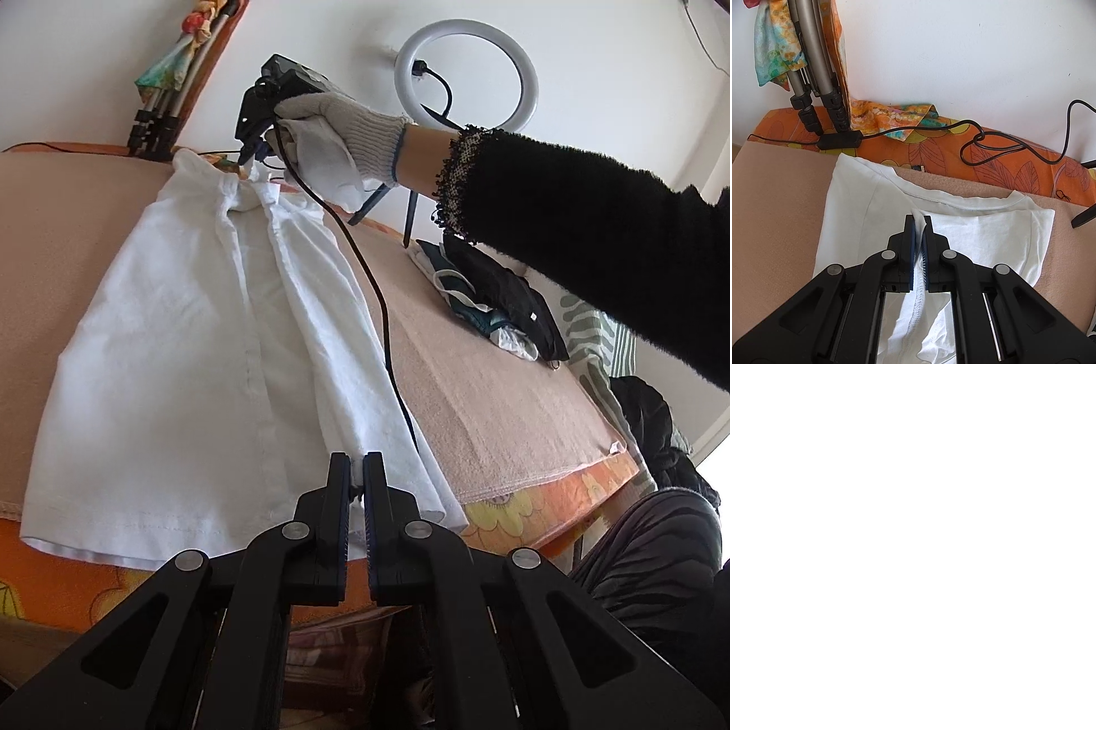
Q1. Distance from the point at (x=135, y=507) to the point at (x=470, y=326), in cm? Just the number.
A1. 45.7

Q2. What's the z-distance of the white T-shirt at (x=183, y=366) from the camera, in cm? Just the number.
A2. 16.8

Q3. Please determine how far apart the white T-shirt at (x=183, y=366) and the point at (x=342, y=469) are. Use cm. Just the number.
A3. 11.3

Q4. Under 40 cm from the camera, the point at (x=251, y=367)? Write 1 for yes and 0 for no.
A4. 1

Q5. Which would the camera see as farther away: the point at (x=342, y=469) or the point at (x=372, y=297)?
A5. point at (x=372, y=297)

Q6. Between the point at (x=135, y=507) and the point at (x=237, y=581), which is further from where the shot was taken?
A6. point at (x=135, y=507)

Q7. which is deeper the point at (x=470, y=326) or the point at (x=421, y=551)
A7. point at (x=470, y=326)

Q8. Could you work out the distance between the point at (x=251, y=367) and the point at (x=372, y=297), in cm? Just the number.
A8. 21.2

